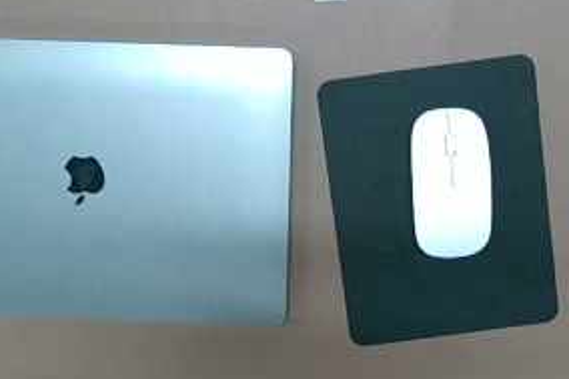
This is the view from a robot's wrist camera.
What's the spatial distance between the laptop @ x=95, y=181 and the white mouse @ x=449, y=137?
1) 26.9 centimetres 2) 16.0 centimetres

1) 26.9 centimetres

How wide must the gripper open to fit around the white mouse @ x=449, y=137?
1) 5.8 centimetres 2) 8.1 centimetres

1) 5.8 centimetres

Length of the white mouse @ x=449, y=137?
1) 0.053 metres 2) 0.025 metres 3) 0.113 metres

3) 0.113 metres

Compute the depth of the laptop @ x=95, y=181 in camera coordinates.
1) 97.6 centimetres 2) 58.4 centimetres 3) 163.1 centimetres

2) 58.4 centimetres

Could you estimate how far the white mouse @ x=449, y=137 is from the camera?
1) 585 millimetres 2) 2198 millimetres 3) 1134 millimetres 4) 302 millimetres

1) 585 millimetres

